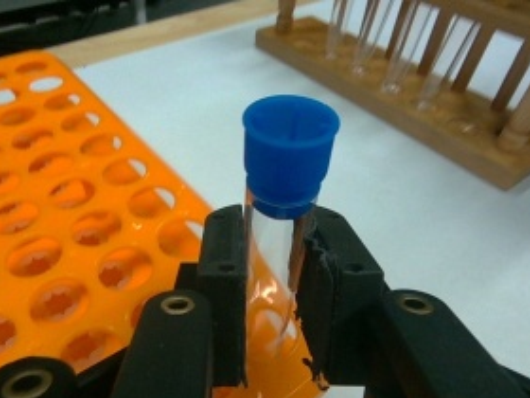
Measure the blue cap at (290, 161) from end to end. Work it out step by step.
Real size ≈ 2.2 cm
Edges: (290, 95), (290, 217)
Size in pixels = 217 − 95 = 122 px
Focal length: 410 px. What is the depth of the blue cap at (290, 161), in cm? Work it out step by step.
Distance from the camera = focal length × real size / size in pixels = 410 × 2.2 / 122 = 7.4 cm
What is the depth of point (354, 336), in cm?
7.9
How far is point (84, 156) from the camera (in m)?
0.175
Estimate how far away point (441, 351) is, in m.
0.060
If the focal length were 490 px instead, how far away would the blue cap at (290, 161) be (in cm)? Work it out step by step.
Distance from the camera = focal length × real size / size in pixels = 490 × 2.2 / 122 = 8.8 cm
